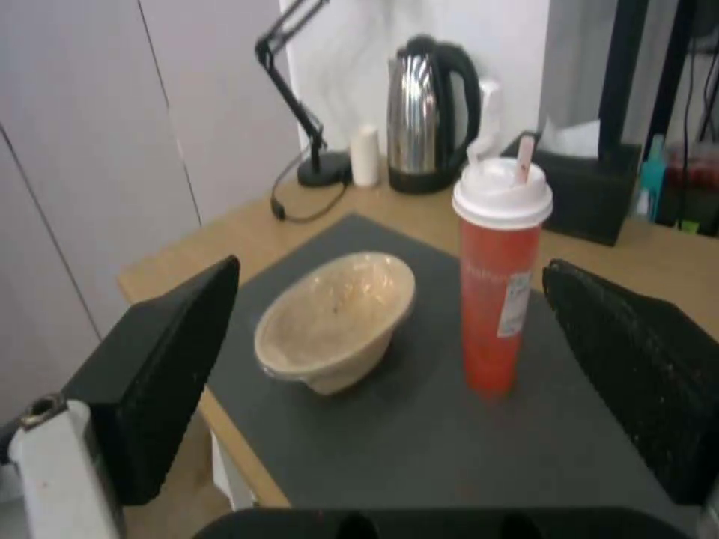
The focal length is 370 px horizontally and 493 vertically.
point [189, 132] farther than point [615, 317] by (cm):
108.4
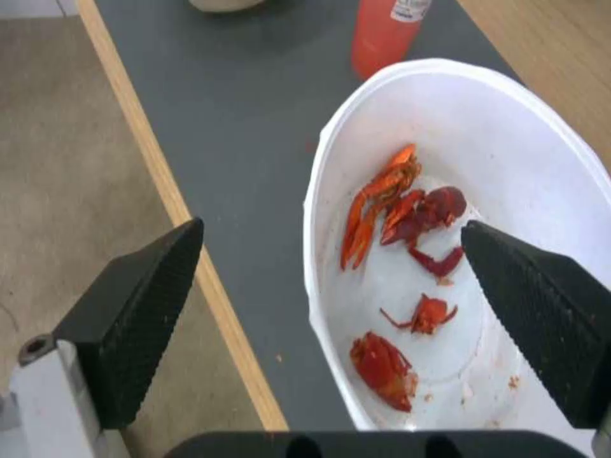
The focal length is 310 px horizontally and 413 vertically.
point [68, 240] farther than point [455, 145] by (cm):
72.6
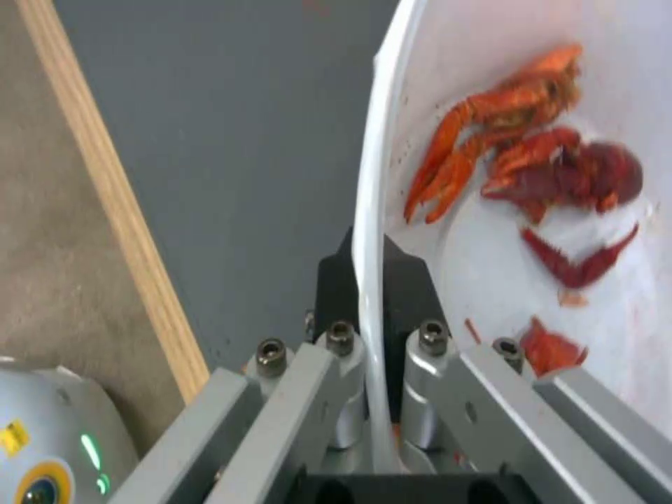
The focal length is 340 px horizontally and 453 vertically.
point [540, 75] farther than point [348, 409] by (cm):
8.0
